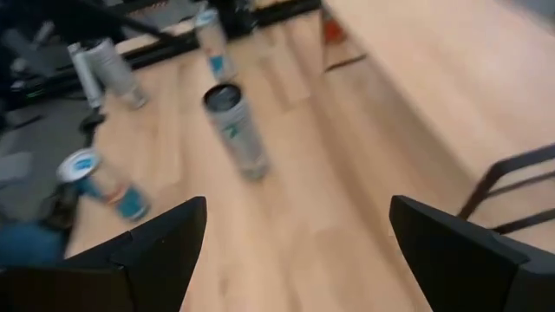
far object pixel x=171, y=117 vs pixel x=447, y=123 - pixel x=171, y=117
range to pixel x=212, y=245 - 16.1 inches
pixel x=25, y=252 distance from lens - 16.9 inches
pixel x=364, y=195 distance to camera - 16.2 inches
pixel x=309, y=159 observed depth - 18.4 inches
